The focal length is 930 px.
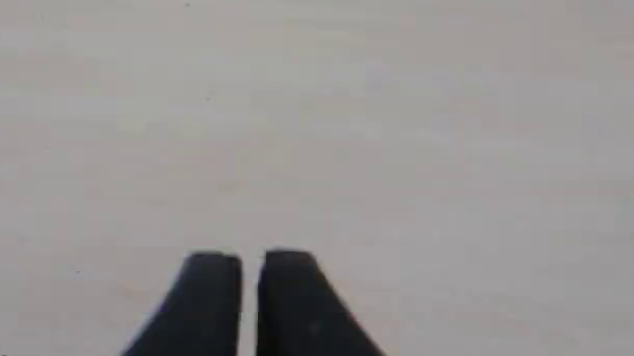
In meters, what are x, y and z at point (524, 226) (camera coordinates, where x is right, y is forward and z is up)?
(0.089, 0.413, -0.020)

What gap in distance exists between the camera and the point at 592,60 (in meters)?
0.542

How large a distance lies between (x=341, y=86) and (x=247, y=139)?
0.072 metres

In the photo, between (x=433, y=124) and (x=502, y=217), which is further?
(x=433, y=124)

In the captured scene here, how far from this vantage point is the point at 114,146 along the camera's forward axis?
16.40 inches

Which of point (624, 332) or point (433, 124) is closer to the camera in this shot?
point (624, 332)

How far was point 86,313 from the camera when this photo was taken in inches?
13.22

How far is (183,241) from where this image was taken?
0.373 m

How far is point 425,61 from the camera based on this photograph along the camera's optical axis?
20.33 inches

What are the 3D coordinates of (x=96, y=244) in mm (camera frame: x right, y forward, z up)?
(-87, 365, -27)

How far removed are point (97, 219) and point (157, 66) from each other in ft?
0.406

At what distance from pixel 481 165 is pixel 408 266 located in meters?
0.086

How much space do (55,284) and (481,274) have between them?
0.551ft

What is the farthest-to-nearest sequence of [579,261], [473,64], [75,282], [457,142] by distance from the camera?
1. [473,64]
2. [457,142]
3. [579,261]
4. [75,282]

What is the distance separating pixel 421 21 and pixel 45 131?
0.242m

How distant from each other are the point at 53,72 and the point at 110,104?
0.039 metres

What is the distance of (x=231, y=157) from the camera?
423 mm

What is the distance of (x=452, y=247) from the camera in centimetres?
39.5

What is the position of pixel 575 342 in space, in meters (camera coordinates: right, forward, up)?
(0.096, 0.363, -0.061)

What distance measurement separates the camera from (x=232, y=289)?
106 millimetres

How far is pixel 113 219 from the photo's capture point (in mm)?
377

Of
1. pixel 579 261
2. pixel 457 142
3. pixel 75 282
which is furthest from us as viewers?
pixel 457 142

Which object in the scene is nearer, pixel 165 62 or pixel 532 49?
pixel 165 62
